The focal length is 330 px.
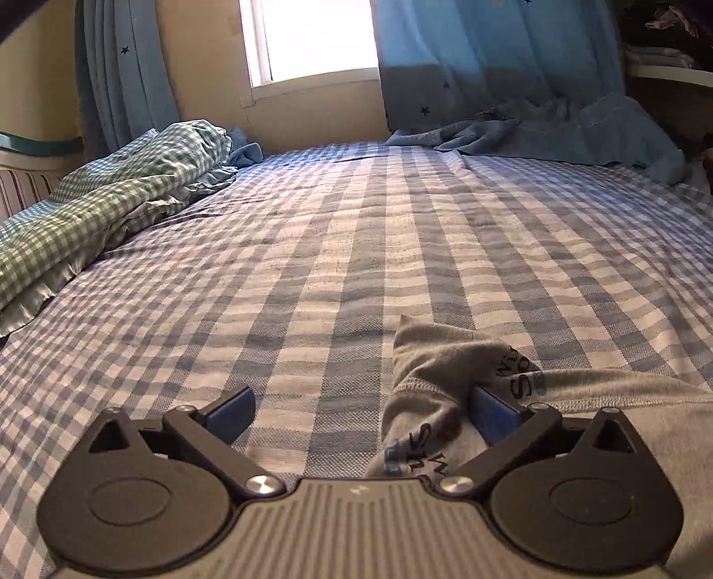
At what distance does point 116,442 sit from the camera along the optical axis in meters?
0.071

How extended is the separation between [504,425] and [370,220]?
1.041ft

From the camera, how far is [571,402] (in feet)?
0.468

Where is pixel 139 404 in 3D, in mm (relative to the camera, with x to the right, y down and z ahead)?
(-145, 63, 176)

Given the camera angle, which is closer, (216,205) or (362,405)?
(362,405)

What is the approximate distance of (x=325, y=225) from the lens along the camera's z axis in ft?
1.274

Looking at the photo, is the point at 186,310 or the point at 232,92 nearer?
the point at 186,310

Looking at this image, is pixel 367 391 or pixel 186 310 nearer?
pixel 367 391

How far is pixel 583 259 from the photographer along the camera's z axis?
0.263m

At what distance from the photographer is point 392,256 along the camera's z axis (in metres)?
0.298

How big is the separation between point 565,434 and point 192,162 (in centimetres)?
81.1

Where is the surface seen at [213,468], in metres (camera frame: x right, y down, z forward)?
(-0.034, 0.037, 0.065)

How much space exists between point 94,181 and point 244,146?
53.0 cm

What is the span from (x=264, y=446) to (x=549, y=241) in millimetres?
316

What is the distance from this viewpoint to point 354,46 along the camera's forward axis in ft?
3.072

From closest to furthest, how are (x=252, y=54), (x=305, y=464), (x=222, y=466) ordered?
(x=222, y=466)
(x=305, y=464)
(x=252, y=54)

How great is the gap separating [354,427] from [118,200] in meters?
0.612

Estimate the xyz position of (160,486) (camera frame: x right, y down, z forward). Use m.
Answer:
(-0.041, 0.036, 0.051)

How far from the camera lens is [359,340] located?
0.207m

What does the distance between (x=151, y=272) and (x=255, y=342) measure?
256 mm

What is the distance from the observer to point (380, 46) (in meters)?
0.868

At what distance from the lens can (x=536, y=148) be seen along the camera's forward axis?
73.4 centimetres

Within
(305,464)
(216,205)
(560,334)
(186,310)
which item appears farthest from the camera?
(216,205)
